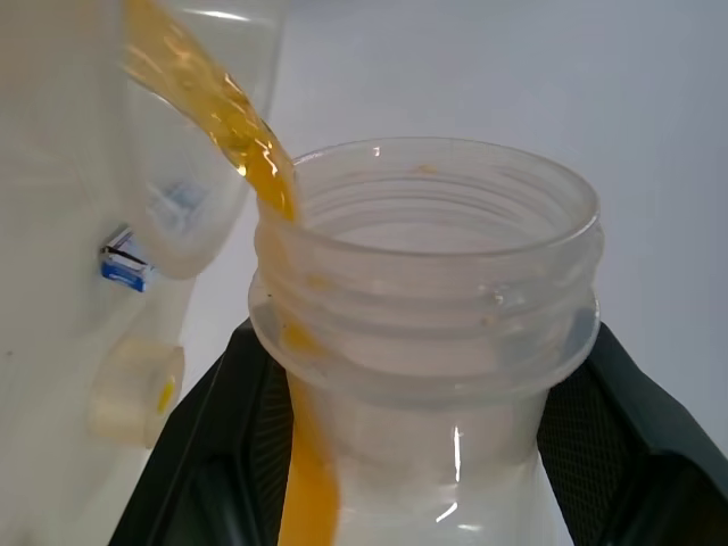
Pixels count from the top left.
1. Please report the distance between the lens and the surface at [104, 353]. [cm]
39.2 centimetres
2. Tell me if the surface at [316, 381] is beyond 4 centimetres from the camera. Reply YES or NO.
YES
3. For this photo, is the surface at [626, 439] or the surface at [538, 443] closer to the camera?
the surface at [626, 439]
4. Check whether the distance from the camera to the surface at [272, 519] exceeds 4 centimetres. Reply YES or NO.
YES
